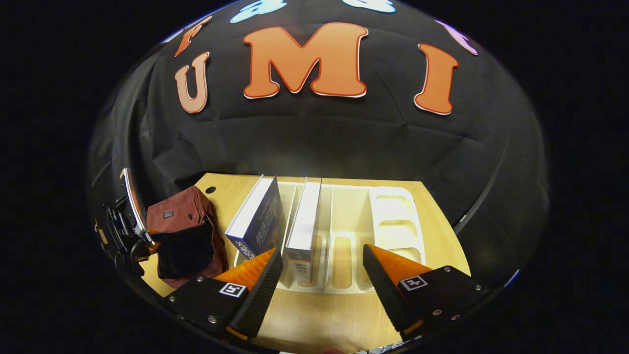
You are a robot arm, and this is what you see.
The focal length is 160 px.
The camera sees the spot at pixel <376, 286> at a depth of 0.089 m.
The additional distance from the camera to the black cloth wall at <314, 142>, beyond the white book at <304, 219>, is 0.302 m.
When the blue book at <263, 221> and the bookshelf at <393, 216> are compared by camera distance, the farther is the bookshelf.
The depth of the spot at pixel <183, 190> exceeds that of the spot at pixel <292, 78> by 0.275 m.
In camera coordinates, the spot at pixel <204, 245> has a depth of 0.322 m.
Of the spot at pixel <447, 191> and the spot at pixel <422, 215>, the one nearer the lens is the spot at pixel <422, 215>.
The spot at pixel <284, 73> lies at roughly 0.318 m from the camera.
